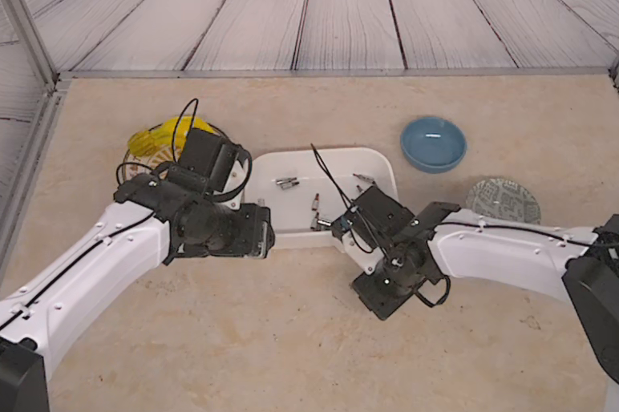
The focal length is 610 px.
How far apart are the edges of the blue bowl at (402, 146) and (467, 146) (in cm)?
11.5
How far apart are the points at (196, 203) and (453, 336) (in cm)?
48.3
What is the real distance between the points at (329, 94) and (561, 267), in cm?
73.1
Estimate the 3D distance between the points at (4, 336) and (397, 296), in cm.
51.4
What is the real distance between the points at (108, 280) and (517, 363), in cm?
61.8
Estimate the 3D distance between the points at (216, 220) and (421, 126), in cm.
50.1
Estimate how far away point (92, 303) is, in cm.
50.0
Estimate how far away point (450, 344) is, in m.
0.880
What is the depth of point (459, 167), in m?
1.062
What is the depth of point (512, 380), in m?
0.845
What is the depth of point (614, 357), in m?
0.495
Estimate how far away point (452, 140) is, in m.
1.090
